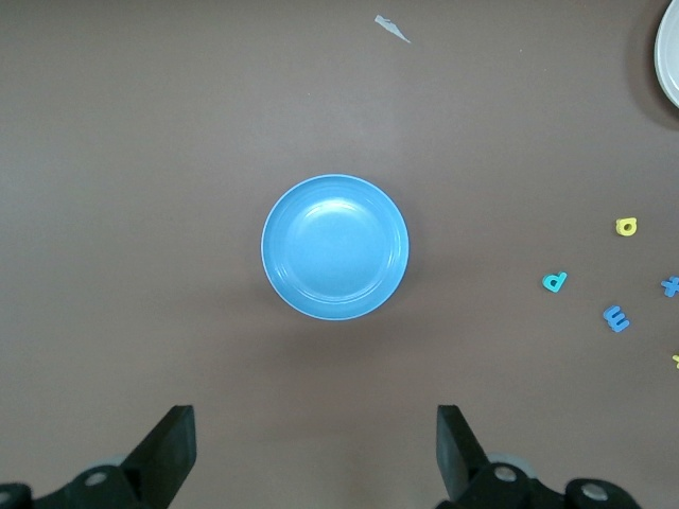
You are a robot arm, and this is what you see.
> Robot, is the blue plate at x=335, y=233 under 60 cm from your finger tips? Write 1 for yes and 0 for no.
1
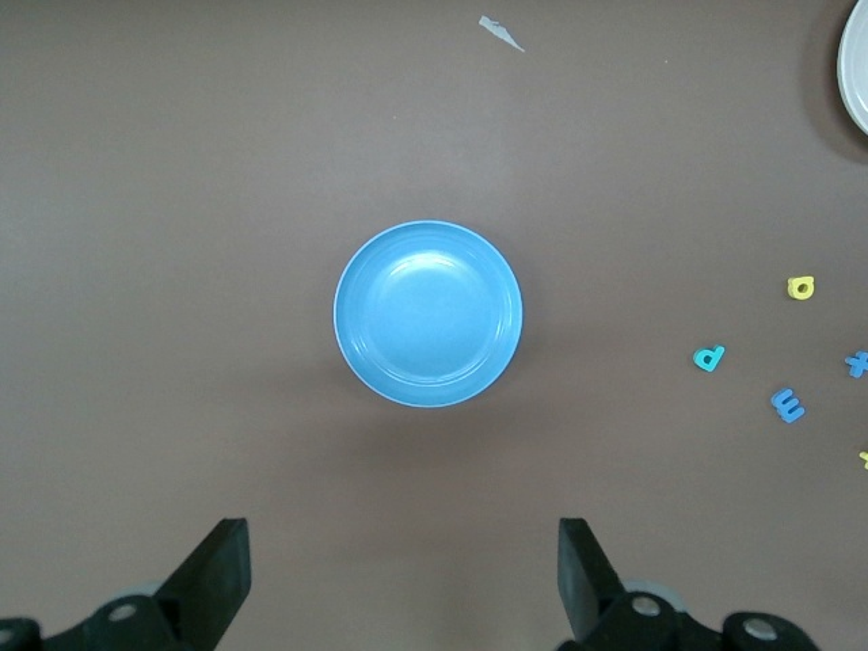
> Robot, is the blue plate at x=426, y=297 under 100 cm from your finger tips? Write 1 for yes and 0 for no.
1
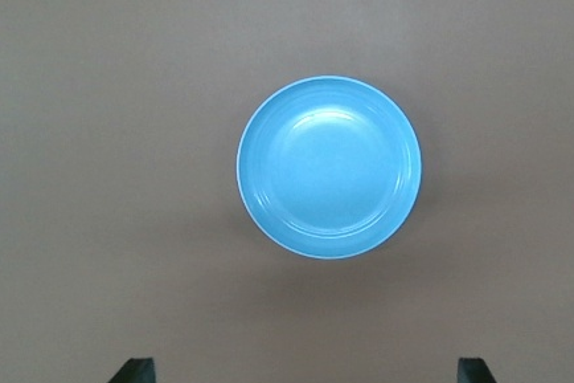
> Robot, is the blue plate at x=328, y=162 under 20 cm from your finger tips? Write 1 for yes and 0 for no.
0
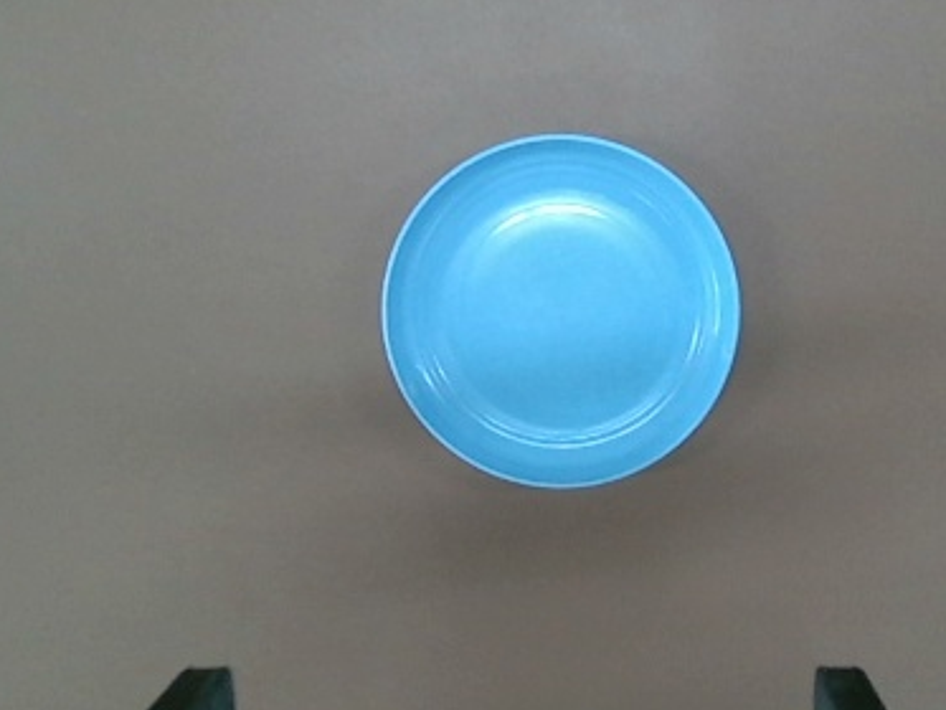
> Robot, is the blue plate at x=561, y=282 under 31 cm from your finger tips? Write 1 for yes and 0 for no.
0
